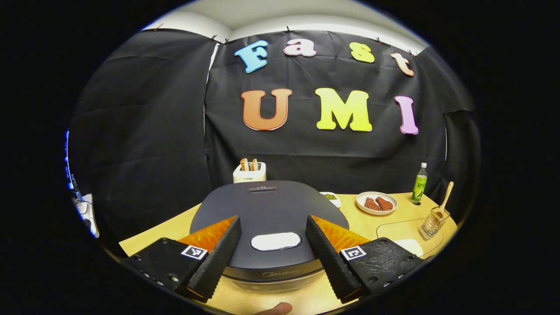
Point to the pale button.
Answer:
(275, 241)

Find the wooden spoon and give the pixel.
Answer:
[445,199]

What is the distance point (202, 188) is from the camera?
0.883 m

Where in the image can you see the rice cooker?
[267,210]

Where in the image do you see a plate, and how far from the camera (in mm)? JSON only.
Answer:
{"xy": [376, 202], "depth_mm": 473}

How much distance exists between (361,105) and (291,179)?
0.642 metres

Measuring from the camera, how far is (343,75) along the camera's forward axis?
2.025ft

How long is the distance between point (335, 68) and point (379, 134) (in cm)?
51.6

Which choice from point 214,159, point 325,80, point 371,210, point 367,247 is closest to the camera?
point 367,247

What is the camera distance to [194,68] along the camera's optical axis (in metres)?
0.636

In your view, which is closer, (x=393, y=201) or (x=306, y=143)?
(x=393, y=201)

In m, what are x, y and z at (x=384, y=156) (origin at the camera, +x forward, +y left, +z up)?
(0.660, -0.632, 0.018)

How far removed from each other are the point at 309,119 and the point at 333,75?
0.356 m

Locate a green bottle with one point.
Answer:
(419, 183)

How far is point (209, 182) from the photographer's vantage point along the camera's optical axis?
93.6cm

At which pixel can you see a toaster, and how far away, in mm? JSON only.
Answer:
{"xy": [249, 175], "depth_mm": 487}

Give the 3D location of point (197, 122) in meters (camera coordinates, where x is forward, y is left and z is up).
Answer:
(0.792, 0.542, 0.279)

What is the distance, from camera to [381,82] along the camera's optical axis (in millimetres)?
564

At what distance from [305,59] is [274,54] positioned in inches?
8.20

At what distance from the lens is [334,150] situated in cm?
71.7

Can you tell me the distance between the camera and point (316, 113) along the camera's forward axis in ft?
2.295

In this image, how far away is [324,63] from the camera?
0.622 m

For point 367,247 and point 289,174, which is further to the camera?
point 289,174
